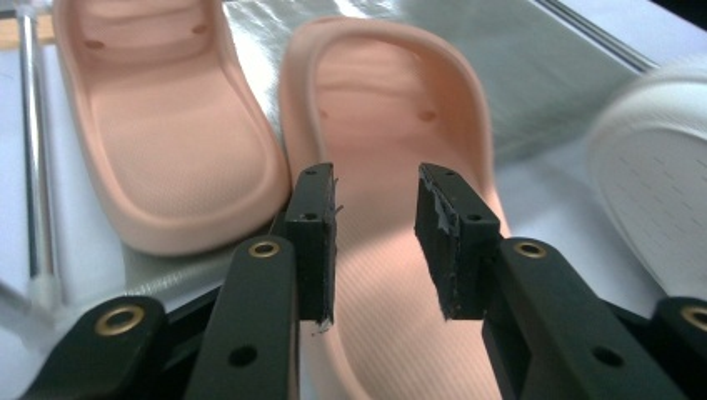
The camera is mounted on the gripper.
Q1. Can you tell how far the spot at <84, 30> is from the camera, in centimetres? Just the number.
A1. 22.3

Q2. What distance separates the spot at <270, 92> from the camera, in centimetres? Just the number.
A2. 24.9

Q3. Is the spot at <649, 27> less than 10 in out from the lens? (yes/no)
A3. no

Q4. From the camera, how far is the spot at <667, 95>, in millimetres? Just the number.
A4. 154

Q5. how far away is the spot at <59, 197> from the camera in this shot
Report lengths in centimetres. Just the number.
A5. 18.3

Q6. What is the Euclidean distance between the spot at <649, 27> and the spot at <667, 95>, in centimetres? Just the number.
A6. 34.2

